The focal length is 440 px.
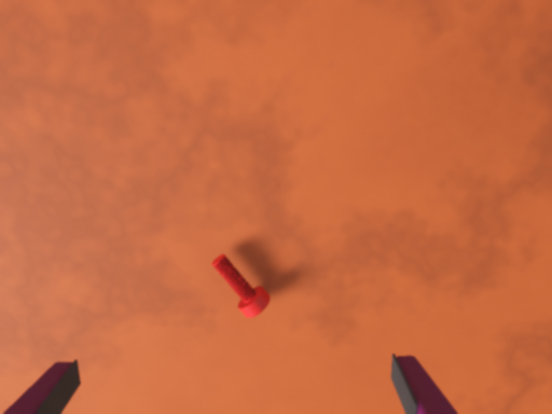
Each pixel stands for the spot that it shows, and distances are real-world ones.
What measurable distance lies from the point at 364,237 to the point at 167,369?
0.309ft

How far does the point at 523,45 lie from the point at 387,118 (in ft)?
0.15

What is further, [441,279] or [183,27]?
[441,279]

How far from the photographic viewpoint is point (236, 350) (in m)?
0.17

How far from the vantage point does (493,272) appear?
0.16m

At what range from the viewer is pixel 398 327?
0.562ft

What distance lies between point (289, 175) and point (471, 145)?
0.206 ft

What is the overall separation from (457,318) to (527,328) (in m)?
0.03

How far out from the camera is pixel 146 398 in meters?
0.18

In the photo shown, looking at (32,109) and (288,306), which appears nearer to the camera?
(32,109)

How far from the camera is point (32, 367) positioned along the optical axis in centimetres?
17.6

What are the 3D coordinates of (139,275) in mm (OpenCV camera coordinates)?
(-51, 25, 164)

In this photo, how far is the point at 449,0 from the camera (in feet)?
0.45

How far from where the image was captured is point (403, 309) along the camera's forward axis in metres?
0.17

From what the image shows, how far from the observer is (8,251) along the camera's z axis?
0.16m

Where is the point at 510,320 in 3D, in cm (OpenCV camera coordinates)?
(9.0, 4.4, 17.1)
